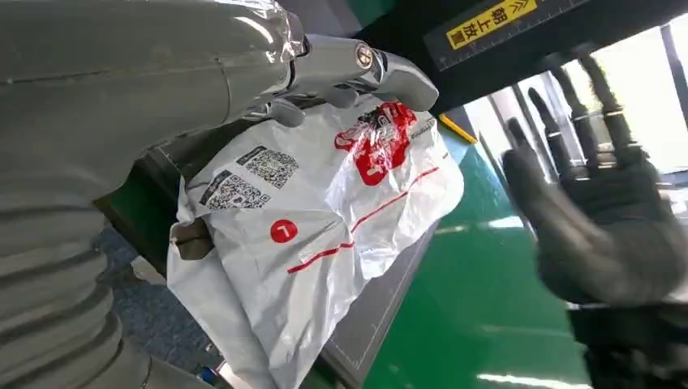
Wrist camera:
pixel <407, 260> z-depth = 449 mm
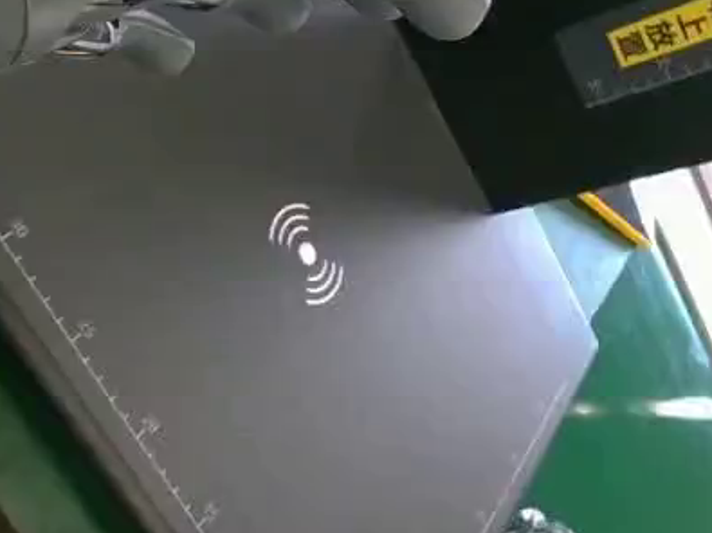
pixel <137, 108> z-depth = 349 mm
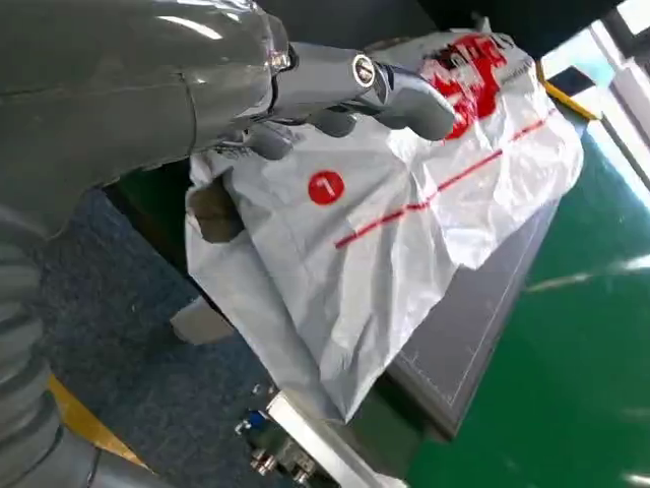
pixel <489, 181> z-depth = 309 mm
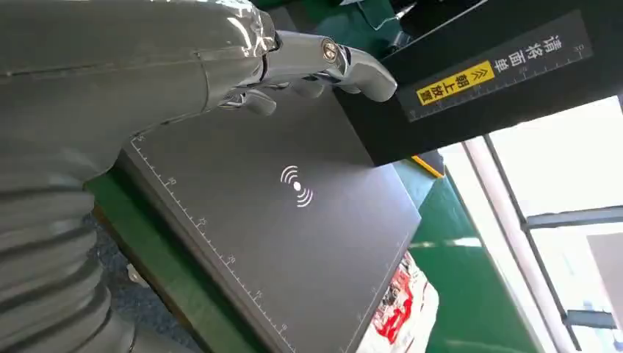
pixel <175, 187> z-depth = 301 mm
